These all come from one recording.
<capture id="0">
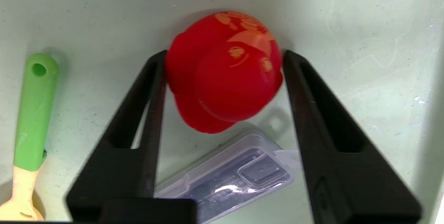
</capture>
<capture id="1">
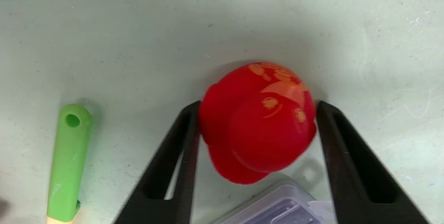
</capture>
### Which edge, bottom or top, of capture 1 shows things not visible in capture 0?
Top.

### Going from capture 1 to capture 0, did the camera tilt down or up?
Down.

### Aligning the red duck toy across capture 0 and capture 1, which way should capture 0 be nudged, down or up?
Down.

